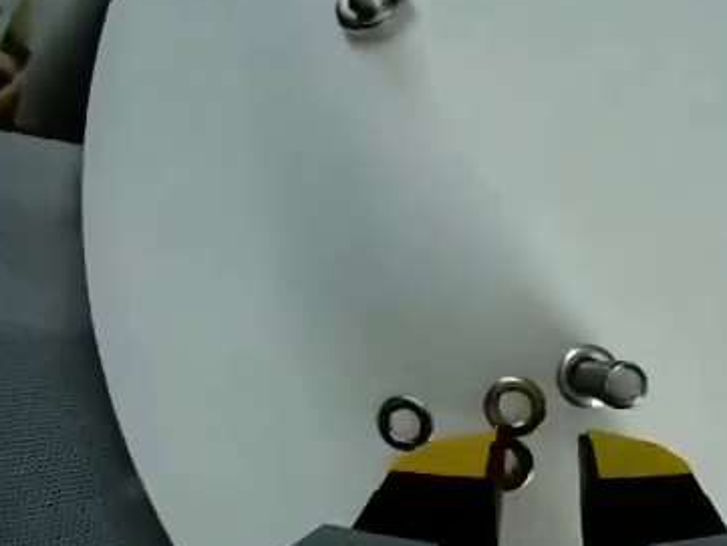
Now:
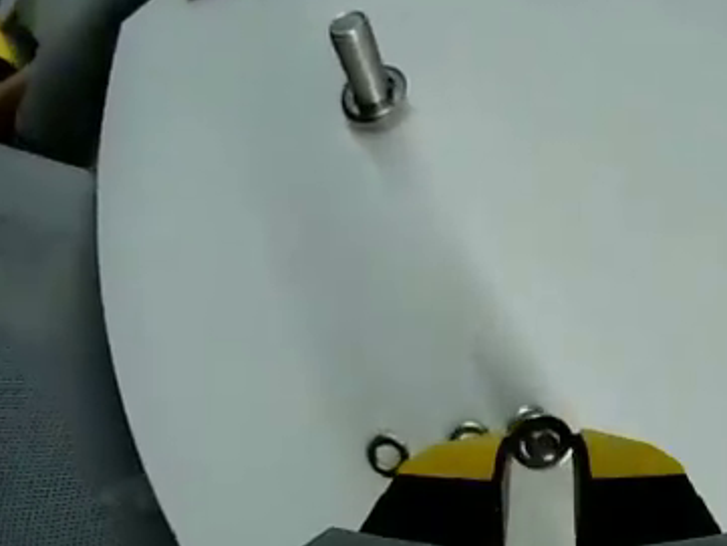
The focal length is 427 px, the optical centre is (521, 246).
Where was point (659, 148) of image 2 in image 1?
[704, 43]
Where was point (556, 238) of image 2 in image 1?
[600, 138]
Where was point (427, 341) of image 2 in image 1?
[448, 270]
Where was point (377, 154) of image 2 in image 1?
[378, 66]
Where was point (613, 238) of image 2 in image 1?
[666, 137]
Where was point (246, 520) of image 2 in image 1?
[240, 512]
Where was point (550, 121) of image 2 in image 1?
[578, 18]
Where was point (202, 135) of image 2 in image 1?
[187, 81]
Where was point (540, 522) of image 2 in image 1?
hidden
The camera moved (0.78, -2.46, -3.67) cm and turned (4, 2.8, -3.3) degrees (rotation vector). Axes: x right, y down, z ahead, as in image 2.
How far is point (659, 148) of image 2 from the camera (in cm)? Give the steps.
In image 1: (704, 43)
Lens distortion: too large to triangulate
Estimated depth: about 21.7 cm
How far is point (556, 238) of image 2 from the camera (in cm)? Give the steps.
In image 1: (600, 138)
Lens distortion: small
Without the rotation = (600, 138) rotated by (-4, -2.8, 3.3) degrees = (583, 174)
Disparity in y = 174 - 238 = -64 px
Pixels from centre = 174 - 246 = -72 px
Depth = (focal length * move down - pixels from centre * move ahead) / disparity = (427 * (-2.46) - (-72) * (-3.67)) / (-64) = (-1050.42 - 264.24) / (-64) = -1314.66 / (-64) = 20.5 cm
